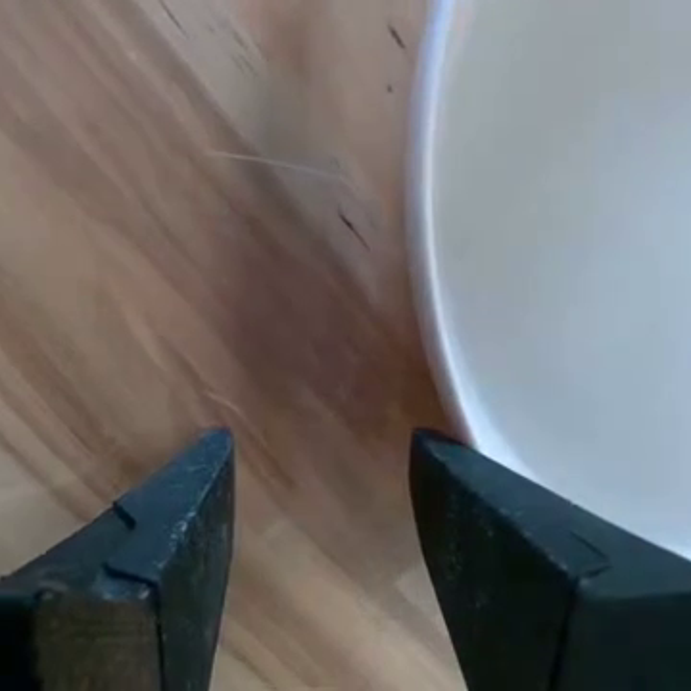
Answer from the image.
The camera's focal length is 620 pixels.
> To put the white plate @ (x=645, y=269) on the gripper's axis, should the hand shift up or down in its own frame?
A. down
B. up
B
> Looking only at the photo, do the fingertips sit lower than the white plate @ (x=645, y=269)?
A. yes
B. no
A
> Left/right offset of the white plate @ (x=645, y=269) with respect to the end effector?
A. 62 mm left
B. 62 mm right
B
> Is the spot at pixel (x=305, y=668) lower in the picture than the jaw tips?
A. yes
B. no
A
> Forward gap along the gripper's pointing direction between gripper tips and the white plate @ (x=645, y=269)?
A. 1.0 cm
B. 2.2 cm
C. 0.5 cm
B
